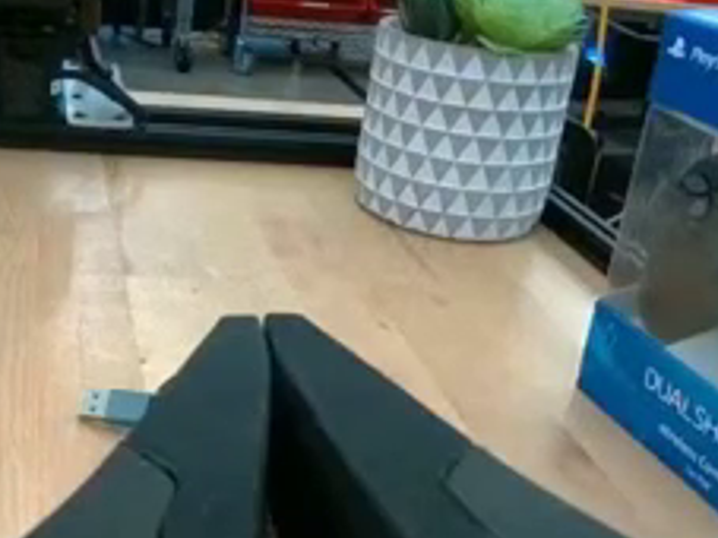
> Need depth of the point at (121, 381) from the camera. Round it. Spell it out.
forty-five centimetres
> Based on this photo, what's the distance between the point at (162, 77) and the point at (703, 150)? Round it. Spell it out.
three hundred thirty centimetres
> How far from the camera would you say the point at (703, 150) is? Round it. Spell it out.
forty-five centimetres
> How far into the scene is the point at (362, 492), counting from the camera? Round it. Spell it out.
seven centimetres
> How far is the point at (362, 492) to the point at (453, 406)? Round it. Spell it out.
forty-two centimetres
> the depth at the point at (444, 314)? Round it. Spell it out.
fifty-eight centimetres
